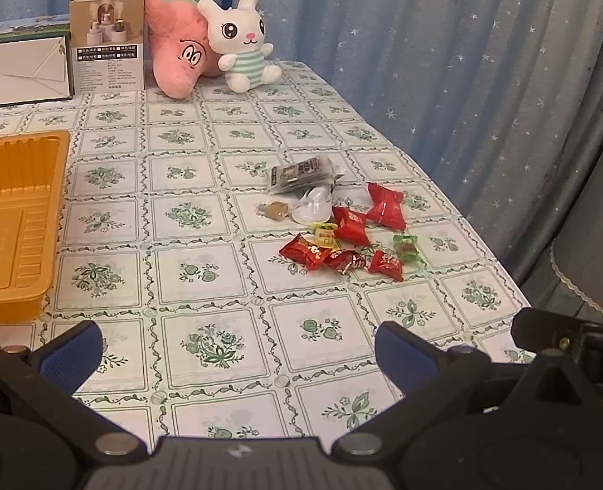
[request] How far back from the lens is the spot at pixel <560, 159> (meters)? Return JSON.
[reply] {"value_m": 1.147}
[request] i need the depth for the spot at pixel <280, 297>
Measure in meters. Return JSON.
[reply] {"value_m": 0.404}
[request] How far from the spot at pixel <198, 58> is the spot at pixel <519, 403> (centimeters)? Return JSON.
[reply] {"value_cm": 76.1}
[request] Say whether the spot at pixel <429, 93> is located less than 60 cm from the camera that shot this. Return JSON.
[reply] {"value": false}
